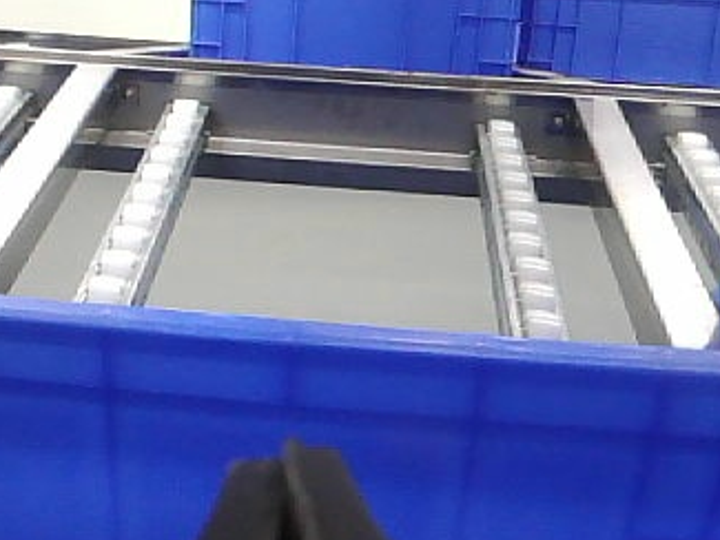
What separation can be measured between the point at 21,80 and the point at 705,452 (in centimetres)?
81.3

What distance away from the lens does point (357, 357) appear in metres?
0.399

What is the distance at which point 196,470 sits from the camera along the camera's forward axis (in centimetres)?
42.7

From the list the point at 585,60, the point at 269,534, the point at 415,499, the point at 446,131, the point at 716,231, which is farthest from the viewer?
the point at 585,60

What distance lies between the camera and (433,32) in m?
1.421

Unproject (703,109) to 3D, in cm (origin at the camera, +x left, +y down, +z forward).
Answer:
(-32.1, -15.2, 106.1)

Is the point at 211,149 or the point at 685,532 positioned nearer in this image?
the point at 685,532

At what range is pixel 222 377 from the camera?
40.5cm

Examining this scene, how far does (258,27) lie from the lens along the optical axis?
141.7 cm

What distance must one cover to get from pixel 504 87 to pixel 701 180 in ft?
0.675

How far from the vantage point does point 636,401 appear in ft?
1.334

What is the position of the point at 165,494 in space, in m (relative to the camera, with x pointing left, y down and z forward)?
(0.078, 0.090, 0.435)

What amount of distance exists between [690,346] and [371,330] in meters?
0.341

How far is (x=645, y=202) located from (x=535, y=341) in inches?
19.38

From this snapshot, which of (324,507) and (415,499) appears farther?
(415,499)

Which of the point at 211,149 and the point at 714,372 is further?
the point at 211,149

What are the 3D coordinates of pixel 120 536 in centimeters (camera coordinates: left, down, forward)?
(9.9, 11.0, 44.8)

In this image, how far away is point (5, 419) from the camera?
41.9 centimetres

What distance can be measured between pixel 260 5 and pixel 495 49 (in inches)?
12.22

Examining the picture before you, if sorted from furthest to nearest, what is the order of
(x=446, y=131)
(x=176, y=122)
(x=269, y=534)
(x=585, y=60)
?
(x=585, y=60) → (x=446, y=131) → (x=176, y=122) → (x=269, y=534)

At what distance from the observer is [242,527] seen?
95mm

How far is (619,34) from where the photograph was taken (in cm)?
176.6

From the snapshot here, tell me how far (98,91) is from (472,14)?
595 mm
